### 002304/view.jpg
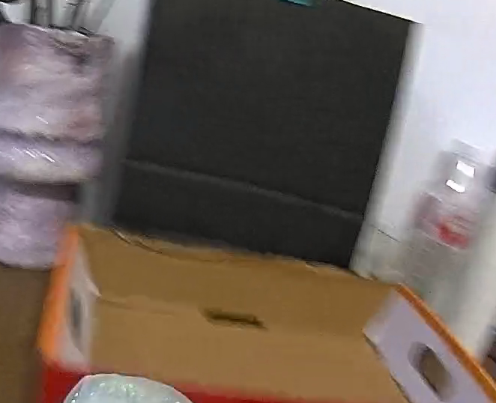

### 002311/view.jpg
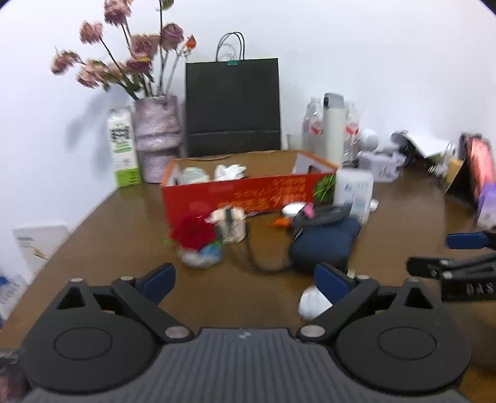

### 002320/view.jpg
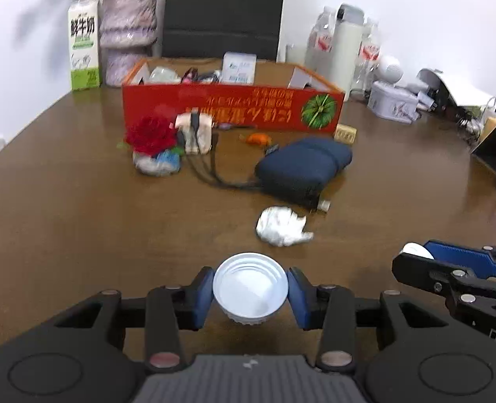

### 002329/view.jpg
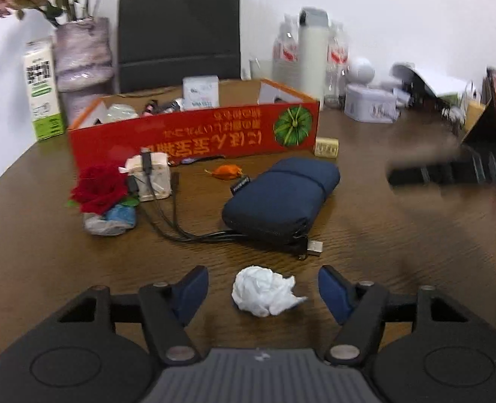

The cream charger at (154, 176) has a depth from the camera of 10.5 in.
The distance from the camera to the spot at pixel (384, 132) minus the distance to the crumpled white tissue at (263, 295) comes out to 12.6 in.
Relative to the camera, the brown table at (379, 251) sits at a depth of 8.3 in.
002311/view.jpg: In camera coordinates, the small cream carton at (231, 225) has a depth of 12.3 in.
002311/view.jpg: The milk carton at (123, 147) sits 22.7 in from the camera.
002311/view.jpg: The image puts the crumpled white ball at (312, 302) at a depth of 7.8 in.
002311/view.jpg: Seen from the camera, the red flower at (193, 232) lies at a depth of 11.2 in.
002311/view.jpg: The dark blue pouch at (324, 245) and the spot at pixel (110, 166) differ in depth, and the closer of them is the dark blue pouch at (324, 245).
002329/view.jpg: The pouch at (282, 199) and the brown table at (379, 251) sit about 3.6 in from each other.
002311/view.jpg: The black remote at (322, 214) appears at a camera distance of 12.0 in.
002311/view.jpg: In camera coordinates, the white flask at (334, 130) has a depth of 23.1 in.
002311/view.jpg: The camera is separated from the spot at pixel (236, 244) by 12.8 in.
